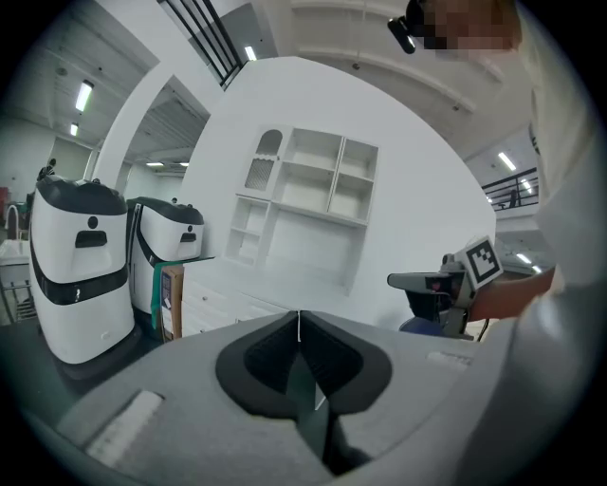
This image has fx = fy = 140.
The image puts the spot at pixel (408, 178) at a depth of 111 cm.
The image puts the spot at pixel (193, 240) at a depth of 103 cm.
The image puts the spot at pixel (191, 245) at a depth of 101 cm.
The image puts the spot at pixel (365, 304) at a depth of 116 cm.
